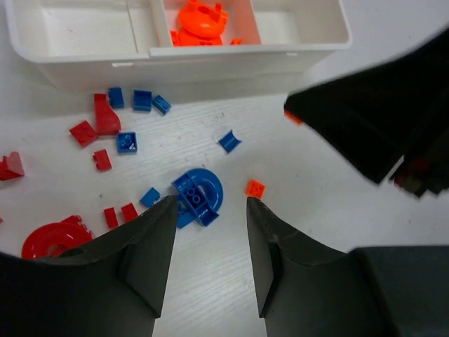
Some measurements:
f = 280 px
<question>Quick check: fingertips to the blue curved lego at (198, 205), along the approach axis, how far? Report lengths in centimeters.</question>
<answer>4.4cm</answer>
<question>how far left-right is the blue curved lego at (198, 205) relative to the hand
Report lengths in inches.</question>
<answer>Left by 0.7in</answer>
